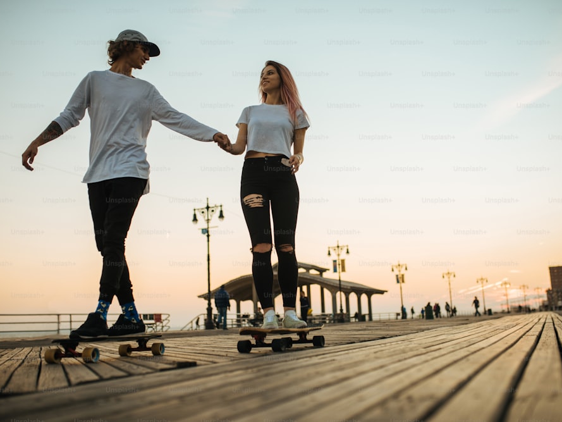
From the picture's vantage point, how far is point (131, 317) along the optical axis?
322 cm

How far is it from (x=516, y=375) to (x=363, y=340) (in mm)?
2340

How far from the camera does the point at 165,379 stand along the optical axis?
152 cm

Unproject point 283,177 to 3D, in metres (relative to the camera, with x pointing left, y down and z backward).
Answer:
(-0.02, -0.28, -3.82)

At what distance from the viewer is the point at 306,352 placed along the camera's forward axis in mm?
2676

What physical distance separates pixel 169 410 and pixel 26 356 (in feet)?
9.19

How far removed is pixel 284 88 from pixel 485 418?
3.71 meters

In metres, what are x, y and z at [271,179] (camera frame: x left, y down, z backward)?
(0.08, -0.25, -3.77)

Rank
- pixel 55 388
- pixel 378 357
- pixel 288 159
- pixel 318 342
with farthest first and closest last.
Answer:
pixel 288 159 → pixel 318 342 → pixel 378 357 → pixel 55 388

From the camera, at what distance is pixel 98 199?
3233mm

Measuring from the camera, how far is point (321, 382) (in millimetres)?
1348

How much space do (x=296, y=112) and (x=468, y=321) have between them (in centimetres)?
983

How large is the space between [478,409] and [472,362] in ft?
2.67

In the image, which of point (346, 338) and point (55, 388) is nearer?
point (55, 388)

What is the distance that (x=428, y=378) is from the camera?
1.35 metres

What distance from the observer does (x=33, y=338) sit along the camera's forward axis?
37.5ft

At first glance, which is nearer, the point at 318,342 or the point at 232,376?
the point at 232,376

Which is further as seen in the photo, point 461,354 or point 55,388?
point 461,354

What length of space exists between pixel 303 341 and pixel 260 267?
652 millimetres

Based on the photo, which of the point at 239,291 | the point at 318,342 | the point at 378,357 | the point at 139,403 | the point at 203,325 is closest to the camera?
the point at 139,403

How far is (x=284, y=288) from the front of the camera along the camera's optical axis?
3795mm

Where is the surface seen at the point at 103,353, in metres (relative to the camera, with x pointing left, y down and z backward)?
(1.27, 1.02, -3.30)

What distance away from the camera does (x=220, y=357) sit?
2488 millimetres
